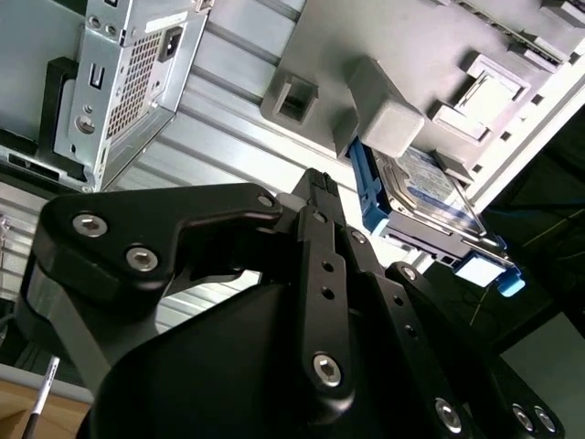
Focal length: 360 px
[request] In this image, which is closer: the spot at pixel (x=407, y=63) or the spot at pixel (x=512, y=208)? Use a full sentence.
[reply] The nearer to the camera, of the spot at pixel (x=407, y=63) and the spot at pixel (x=512, y=208), is the spot at pixel (x=407, y=63).
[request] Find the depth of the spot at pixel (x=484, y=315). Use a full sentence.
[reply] The z-distance from the camera to the spot at pixel (x=484, y=315) is 1639 millimeters.
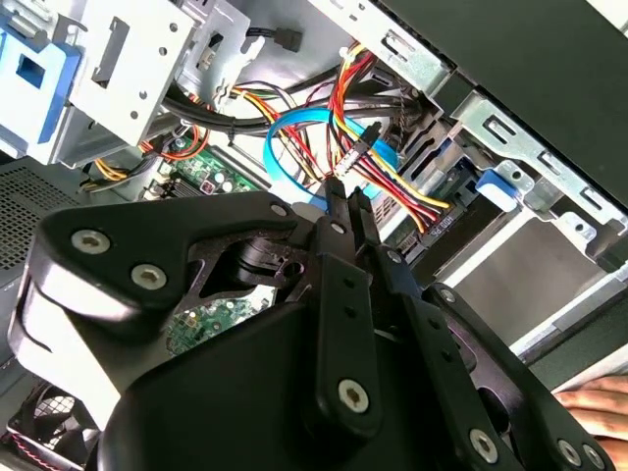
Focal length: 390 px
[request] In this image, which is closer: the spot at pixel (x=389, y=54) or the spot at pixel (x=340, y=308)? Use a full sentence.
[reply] The nearer to the camera, of the spot at pixel (x=389, y=54) and the spot at pixel (x=340, y=308), is the spot at pixel (x=340, y=308).
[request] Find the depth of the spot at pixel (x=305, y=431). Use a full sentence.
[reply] The z-distance from the camera to the spot at pixel (x=305, y=431) is 63 millimeters.
